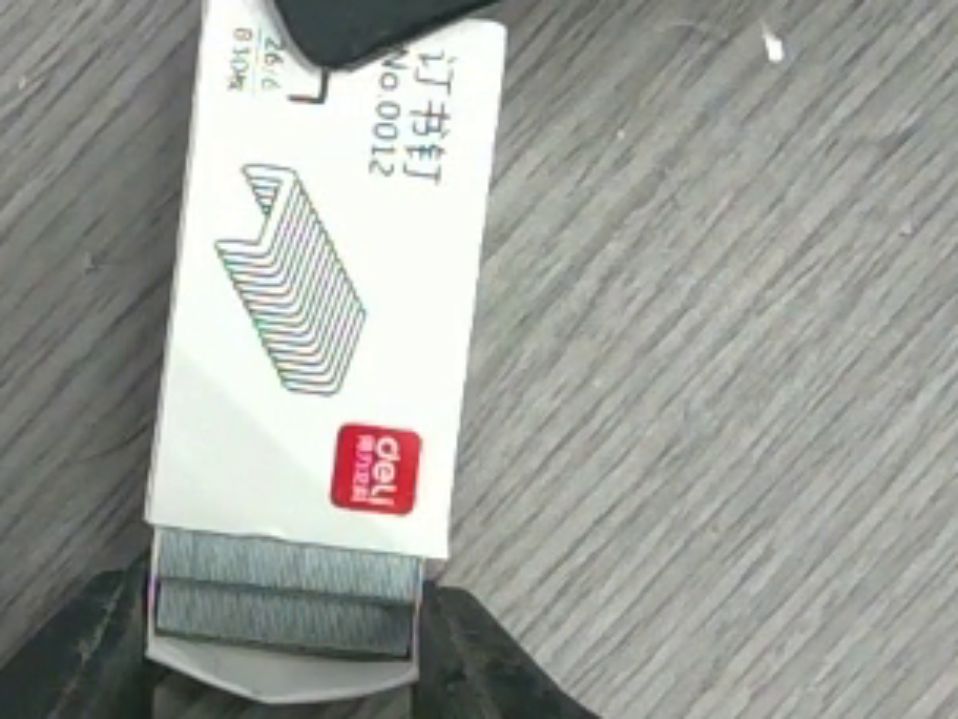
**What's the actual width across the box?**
My estimate is 1.2 in.

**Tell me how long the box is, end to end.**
2.5 in, roughly.

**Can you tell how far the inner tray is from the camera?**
I'd estimate 5.4 in.

